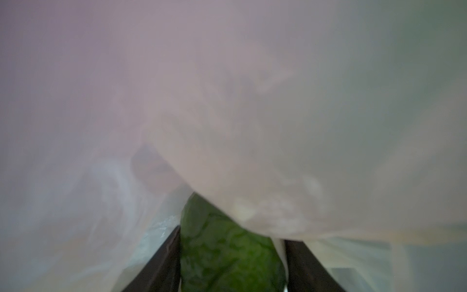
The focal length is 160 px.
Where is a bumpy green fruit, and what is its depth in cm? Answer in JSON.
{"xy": [222, 265], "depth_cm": 7.1}
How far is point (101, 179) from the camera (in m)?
0.15
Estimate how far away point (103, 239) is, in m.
0.14
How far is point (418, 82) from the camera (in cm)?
14.8
